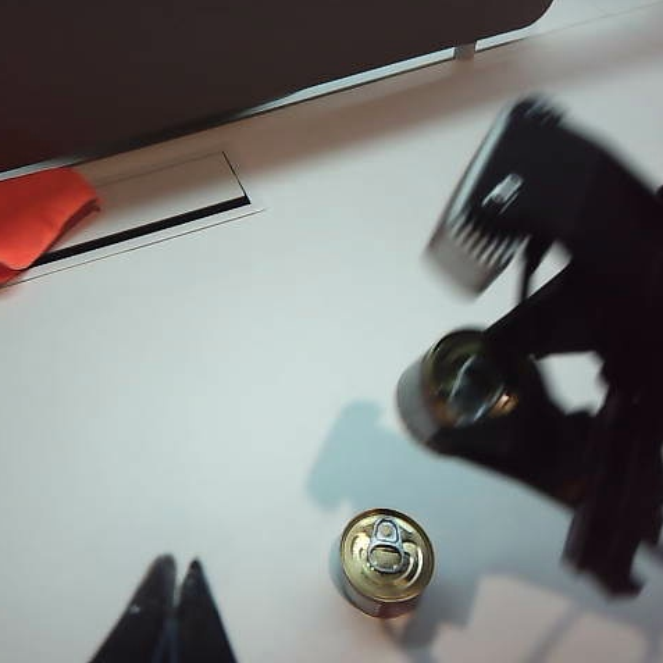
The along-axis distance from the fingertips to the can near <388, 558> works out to 17.2 centimeters.
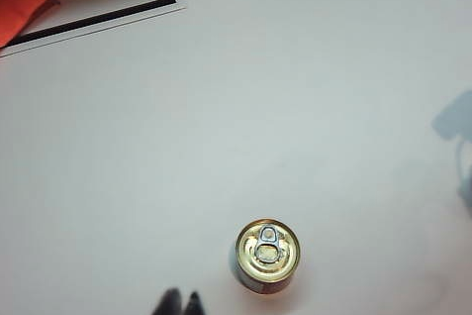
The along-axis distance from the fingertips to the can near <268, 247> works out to 19.5 centimeters.
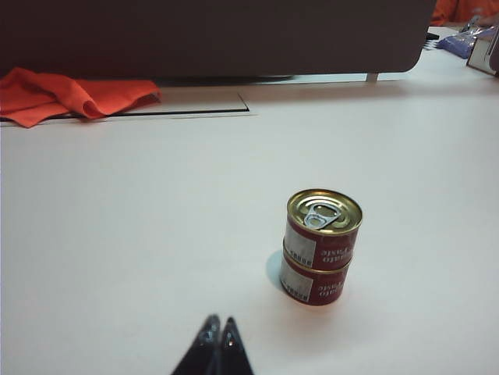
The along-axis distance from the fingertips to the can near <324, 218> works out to 14.2 centimeters.
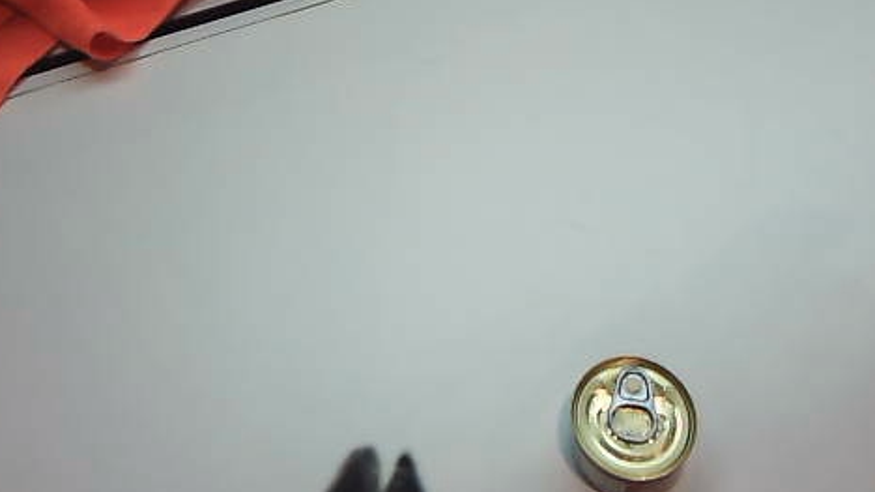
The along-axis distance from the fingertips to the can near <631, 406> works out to 18.4 centimeters.
